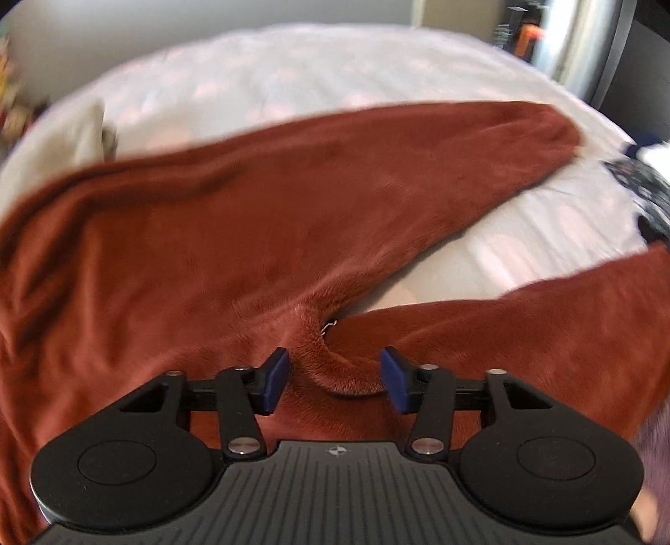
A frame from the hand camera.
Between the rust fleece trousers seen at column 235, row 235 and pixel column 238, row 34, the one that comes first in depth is the rust fleece trousers seen at column 235, row 235.
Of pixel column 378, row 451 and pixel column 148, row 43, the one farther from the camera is pixel column 148, row 43.
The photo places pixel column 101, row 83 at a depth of 60.4 centimetres.
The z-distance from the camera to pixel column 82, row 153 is 26.6 centimetres.
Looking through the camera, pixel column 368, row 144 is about 32.9 centimetres away.
